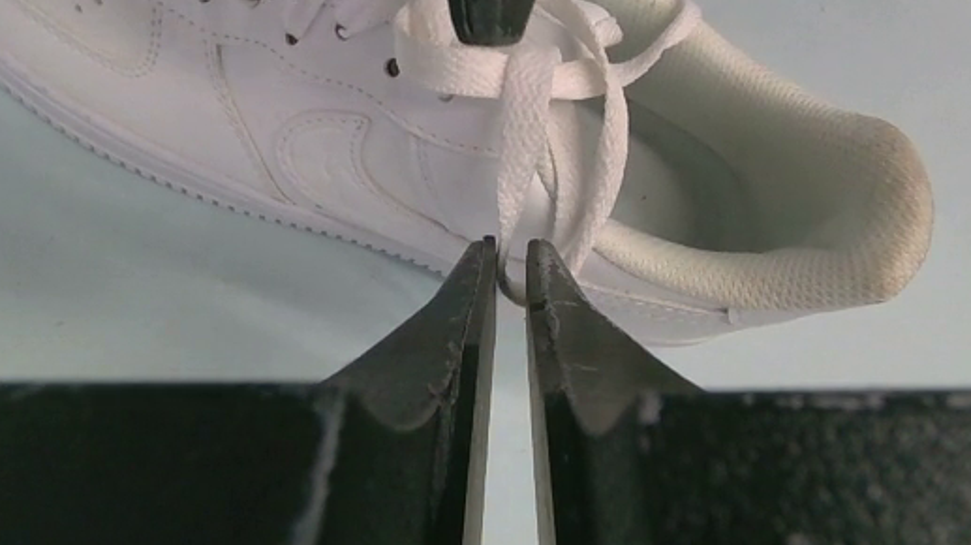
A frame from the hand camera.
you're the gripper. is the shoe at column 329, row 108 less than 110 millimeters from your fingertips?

Yes

